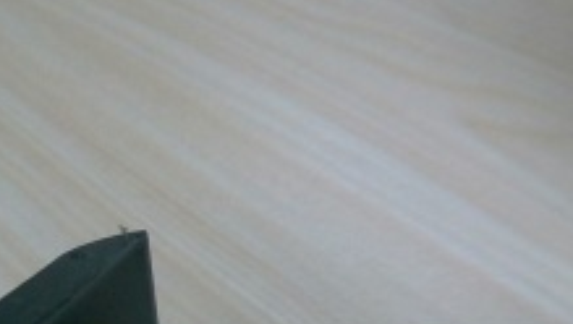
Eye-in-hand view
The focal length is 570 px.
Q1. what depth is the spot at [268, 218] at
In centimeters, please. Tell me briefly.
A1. The camera sees the spot at [268, 218] at a depth of 19.8 centimeters.

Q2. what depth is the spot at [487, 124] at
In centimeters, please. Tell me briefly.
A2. The camera sees the spot at [487, 124] at a depth of 21.4 centimeters.

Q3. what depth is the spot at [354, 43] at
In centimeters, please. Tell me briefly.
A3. The camera sees the spot at [354, 43] at a depth of 25.3 centimeters.

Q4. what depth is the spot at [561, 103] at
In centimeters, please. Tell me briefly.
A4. The camera sees the spot at [561, 103] at a depth of 21.6 centimeters.

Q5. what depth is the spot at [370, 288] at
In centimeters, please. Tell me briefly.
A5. The camera sees the spot at [370, 288] at a depth of 17.5 centimeters.

